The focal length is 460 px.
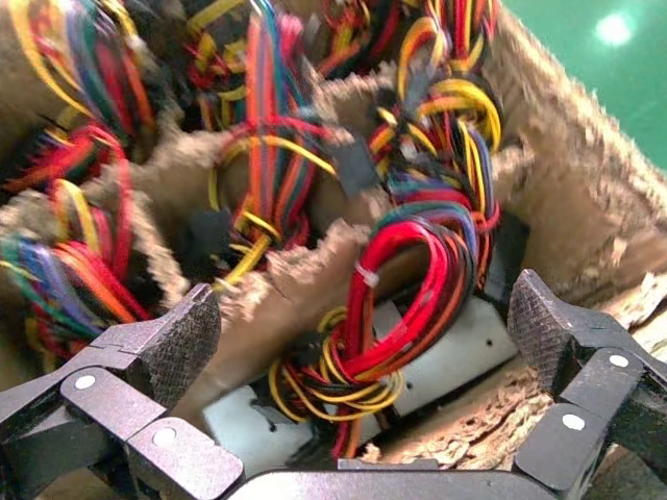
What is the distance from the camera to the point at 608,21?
5.220 ft

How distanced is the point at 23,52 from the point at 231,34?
0.098m

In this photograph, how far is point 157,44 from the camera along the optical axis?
8.98 inches

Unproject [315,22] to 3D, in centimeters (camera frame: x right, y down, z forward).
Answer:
(-1.1, -13.8, 27.6)

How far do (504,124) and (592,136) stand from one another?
0.048 metres

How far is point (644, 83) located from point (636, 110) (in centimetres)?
13.1

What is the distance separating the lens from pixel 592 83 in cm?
146.0

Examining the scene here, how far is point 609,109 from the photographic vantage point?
141.5cm

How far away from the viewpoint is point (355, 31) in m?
0.275

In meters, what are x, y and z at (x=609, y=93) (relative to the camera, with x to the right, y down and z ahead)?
(0.877, -0.500, 1.446)

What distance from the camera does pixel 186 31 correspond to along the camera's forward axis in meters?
0.231

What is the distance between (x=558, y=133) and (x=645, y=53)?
172.2cm

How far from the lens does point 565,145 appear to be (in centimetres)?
22.2

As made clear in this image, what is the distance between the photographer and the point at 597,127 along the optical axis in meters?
0.208

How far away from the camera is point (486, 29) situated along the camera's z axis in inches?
9.12

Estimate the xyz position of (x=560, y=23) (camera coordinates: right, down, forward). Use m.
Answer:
(0.785, -0.786, 1.575)
